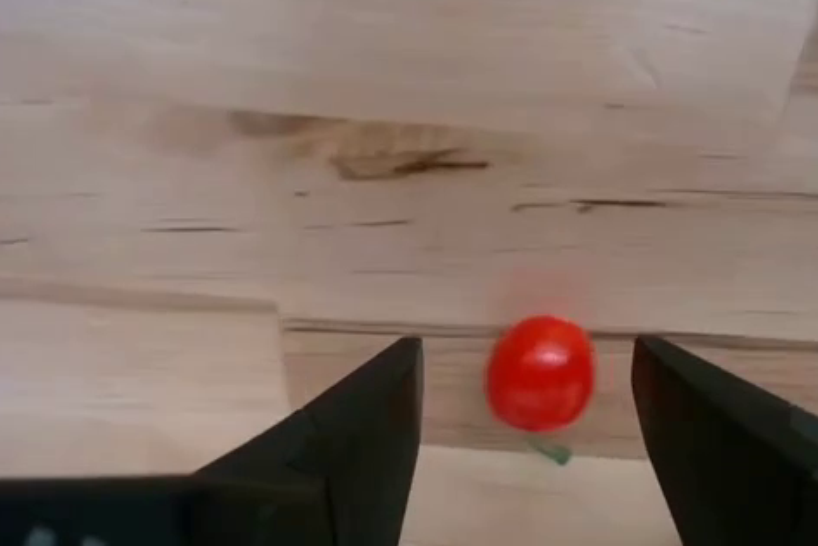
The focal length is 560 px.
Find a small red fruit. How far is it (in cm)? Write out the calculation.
Position in the image: (539, 371)
Opposite edges: (519, 431), (563, 317)
Size in the image = √((563 − 519)² + (431 − 317)²) = 122 px
Physical size ≈ 2.7 cm
Distance = focal length × physical size ÷ size in the image = 560 × 2.7 ÷ 122 = 12.4 cm
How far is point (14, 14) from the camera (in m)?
0.095
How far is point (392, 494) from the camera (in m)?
0.082
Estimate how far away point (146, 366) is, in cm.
13.8
